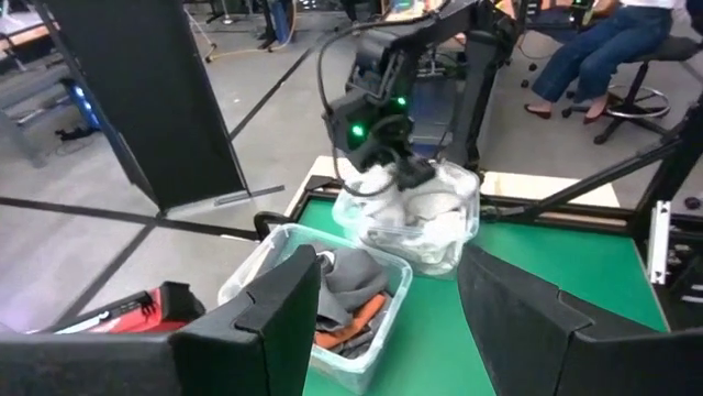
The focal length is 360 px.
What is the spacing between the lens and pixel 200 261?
186.4 cm

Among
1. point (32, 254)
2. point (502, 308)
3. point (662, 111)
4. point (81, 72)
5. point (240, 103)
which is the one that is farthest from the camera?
point (240, 103)

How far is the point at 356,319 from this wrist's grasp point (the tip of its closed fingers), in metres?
0.42

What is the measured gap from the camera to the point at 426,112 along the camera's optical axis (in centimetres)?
227.3

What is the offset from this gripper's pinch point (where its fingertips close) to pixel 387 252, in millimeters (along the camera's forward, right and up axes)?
(487, 43, -66)

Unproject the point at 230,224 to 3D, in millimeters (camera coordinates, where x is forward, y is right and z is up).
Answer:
(2040, -718, -135)

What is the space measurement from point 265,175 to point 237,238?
0.55m

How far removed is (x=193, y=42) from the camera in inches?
62.23

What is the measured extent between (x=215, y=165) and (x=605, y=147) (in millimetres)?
2436

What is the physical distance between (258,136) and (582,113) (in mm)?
2432

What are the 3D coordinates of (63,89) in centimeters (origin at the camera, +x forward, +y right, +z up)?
(290.2, -241.1, 92.2)

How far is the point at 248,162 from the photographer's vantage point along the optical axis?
248.5 centimetres

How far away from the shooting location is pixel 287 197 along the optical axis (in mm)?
2172

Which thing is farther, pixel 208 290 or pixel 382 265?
pixel 208 290

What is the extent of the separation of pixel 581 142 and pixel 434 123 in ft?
3.44

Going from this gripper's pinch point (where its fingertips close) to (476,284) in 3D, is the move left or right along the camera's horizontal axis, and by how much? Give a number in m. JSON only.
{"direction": "right", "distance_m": 0.020}

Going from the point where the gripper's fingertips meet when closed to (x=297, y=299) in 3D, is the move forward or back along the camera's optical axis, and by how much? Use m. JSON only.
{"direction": "back", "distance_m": 0.033}

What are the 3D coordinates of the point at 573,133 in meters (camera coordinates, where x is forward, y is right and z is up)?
(2.435, 1.510, 0.468)

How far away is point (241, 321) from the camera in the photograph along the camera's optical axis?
62 mm

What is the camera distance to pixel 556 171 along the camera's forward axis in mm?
2163

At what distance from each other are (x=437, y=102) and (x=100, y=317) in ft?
6.92

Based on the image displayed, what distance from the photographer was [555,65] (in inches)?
90.19

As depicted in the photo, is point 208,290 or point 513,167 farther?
point 513,167

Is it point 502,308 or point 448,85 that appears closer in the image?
point 502,308

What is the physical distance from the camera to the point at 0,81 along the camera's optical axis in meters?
2.61

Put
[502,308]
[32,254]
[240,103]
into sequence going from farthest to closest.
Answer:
[240,103], [32,254], [502,308]

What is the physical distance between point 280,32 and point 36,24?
2.19 m
